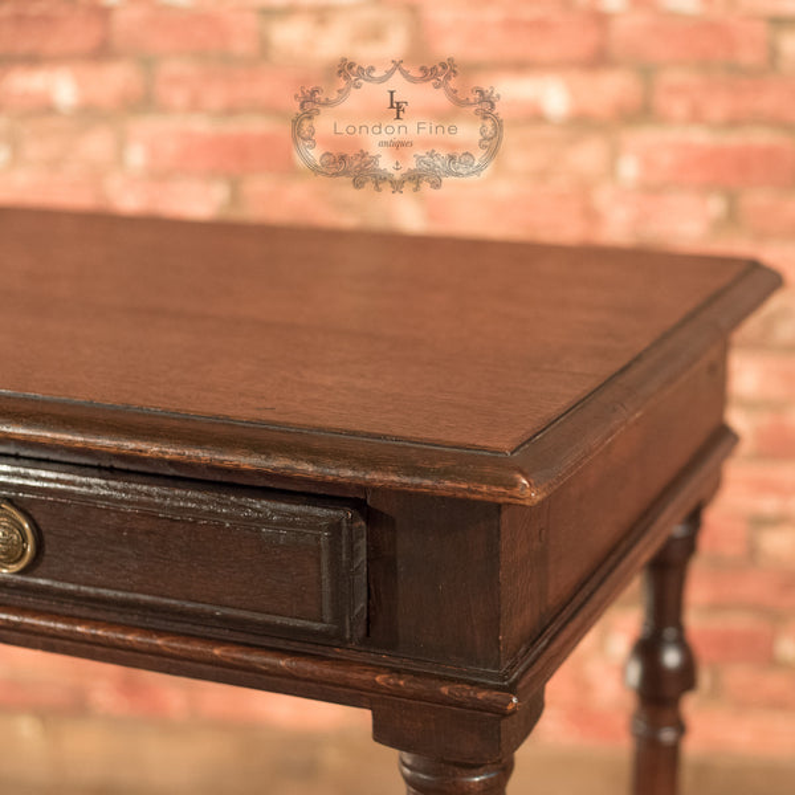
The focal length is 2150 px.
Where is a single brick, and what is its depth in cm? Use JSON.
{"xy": [514, 35], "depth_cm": 255.8}
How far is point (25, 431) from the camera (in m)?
1.670
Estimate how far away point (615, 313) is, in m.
1.931
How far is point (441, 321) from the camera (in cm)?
190.1
